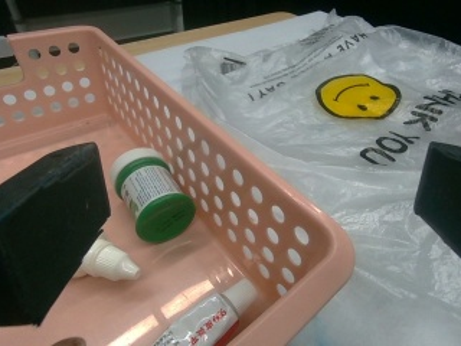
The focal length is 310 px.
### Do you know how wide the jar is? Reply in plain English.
Around 1.3 in across.

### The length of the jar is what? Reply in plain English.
It's about 2.7 in long.

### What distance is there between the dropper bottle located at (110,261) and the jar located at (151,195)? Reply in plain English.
Roughly 1.7 in.

